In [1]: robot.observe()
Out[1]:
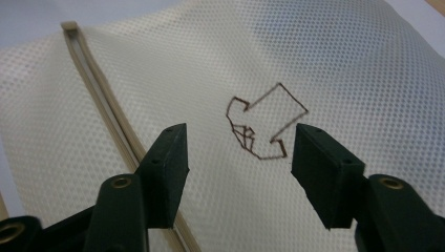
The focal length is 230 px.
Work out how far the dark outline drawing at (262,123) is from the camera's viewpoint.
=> ~18.8 centimeters
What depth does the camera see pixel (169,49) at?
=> ~20.4 centimeters
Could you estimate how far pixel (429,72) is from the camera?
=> ~18.5 centimeters
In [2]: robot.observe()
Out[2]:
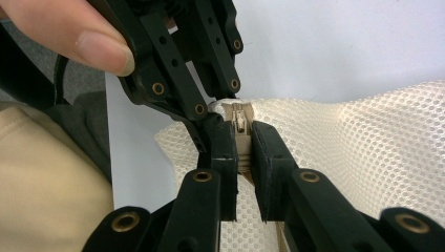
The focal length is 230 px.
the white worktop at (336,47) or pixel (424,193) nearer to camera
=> pixel (424,193)
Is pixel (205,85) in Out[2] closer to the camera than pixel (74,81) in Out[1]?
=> yes
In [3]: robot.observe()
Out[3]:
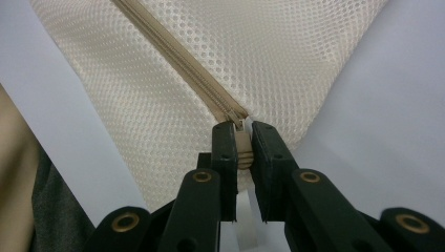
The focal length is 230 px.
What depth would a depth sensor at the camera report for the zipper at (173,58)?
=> ~12.6 centimeters
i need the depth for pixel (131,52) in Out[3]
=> ~14.0 centimeters
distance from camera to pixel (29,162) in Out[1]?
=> ~15.7 centimeters
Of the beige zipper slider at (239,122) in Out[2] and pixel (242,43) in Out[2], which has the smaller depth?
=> the beige zipper slider at (239,122) in Out[2]
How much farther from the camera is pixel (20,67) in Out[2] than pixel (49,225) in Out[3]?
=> 11.1 centimeters
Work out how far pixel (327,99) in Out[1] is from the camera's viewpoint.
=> ~19.7 centimeters
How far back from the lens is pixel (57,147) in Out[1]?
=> ~15.7 centimeters
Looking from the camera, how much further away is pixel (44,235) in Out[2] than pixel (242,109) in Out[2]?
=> ~8.1 centimeters
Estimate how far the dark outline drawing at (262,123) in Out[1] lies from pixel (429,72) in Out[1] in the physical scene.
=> ~14.2 centimeters
